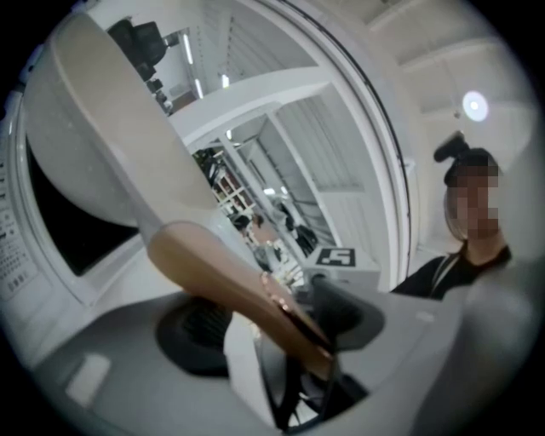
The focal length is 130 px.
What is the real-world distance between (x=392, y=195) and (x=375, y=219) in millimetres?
424

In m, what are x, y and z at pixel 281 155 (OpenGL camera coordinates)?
(0.077, 0.601, -1.145)

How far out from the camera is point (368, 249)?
8.053ft

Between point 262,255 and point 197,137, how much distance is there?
1.18 m

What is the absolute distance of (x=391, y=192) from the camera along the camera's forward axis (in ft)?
4.39

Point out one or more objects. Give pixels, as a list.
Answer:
- bowl (94, 129)
- handle (223, 277)

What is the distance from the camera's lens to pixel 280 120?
7.402 feet

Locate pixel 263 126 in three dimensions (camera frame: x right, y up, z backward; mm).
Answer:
(-90, 849, -1031)

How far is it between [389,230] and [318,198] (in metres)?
1.36

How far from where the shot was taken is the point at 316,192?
108.2 centimetres

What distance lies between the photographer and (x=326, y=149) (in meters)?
1.89

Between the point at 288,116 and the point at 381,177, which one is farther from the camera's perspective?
the point at 288,116

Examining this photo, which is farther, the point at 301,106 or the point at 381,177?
the point at 301,106

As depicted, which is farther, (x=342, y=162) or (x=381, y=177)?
(x=342, y=162)

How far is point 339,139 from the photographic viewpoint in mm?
1550

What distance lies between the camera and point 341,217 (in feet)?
8.86

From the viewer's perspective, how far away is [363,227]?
2.23 meters

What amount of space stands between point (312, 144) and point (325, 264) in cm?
244.3
